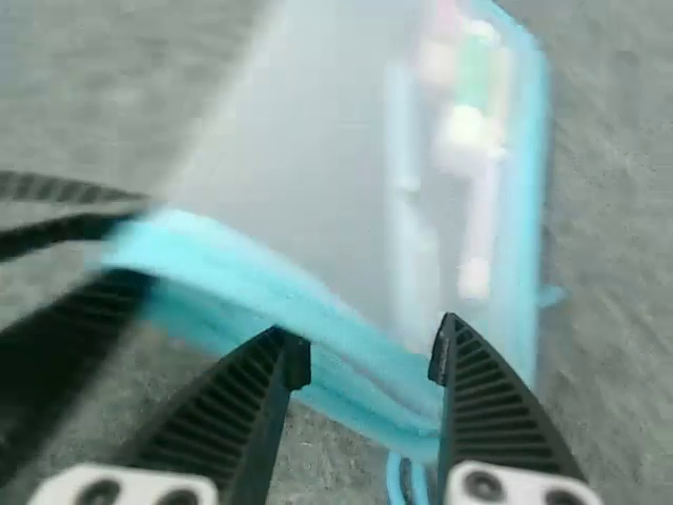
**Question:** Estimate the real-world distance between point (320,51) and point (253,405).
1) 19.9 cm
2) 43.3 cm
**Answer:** 1

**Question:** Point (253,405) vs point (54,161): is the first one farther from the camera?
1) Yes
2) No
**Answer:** 2

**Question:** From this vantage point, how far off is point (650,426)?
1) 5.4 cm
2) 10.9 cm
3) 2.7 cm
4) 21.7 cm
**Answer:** 4

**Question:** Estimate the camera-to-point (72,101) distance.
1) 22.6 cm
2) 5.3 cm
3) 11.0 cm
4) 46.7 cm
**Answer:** 1

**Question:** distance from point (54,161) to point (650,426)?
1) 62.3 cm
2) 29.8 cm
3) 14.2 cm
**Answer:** 2

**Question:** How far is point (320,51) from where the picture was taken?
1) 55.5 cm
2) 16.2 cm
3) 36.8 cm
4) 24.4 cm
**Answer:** 4

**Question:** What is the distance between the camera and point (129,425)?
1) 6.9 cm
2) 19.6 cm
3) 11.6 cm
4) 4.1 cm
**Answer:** 2

